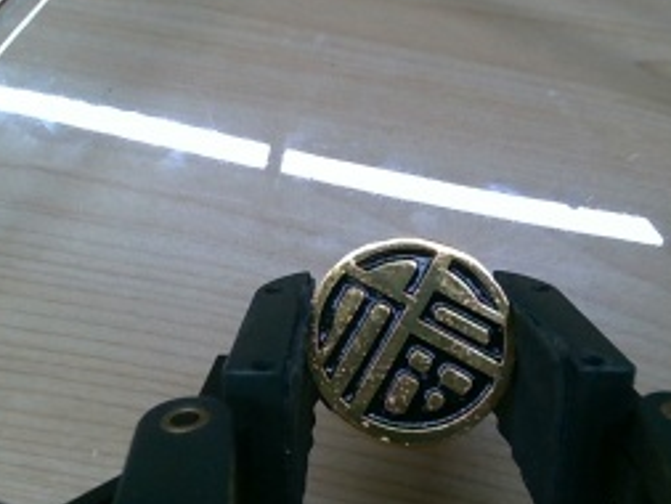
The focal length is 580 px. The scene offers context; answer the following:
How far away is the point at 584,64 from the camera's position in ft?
0.54

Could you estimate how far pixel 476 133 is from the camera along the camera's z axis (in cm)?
15.7

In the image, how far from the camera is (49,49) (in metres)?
0.17

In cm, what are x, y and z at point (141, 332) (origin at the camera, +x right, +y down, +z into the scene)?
(-4.6, 1.9, 13.9)

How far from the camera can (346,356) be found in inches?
3.41

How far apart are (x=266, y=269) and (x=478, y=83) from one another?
0.262ft

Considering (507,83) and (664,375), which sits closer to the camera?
(664,375)

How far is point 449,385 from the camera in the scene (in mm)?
84

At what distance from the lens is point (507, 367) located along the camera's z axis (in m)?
0.08

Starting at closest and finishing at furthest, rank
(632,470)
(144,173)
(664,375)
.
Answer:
(632,470)
(664,375)
(144,173)

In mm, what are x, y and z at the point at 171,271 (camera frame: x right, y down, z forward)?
(-41, 5, 145)

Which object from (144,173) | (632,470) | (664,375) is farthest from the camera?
(144,173)

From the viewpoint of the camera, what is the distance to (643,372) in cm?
13.2

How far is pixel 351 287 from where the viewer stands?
90 millimetres

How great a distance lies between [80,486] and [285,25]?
0.13 metres

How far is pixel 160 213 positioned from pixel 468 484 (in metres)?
0.10

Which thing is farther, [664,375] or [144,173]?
[144,173]

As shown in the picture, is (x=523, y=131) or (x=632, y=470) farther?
(x=523, y=131)

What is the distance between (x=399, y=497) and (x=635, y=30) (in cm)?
14.7

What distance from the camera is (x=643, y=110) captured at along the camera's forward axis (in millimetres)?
159

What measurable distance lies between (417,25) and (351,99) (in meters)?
0.03

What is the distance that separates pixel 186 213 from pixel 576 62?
118 mm

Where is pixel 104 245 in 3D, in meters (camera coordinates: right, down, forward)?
(-0.058, -0.002, 0.148)
